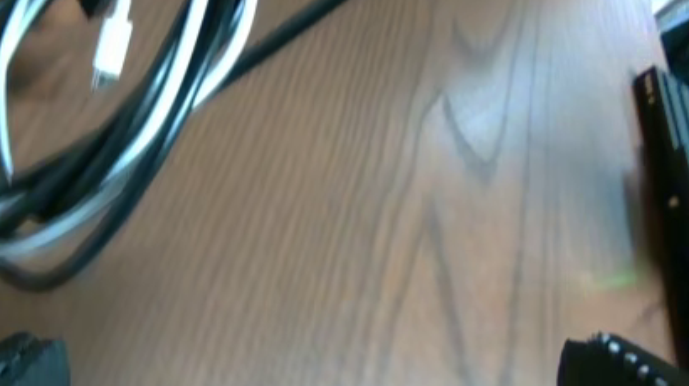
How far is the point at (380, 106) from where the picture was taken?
30.3 cm
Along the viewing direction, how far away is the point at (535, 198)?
34.2 cm
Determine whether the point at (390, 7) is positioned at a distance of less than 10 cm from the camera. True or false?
False
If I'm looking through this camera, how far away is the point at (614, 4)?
57.4 cm
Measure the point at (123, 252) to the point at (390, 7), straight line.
24.0 cm
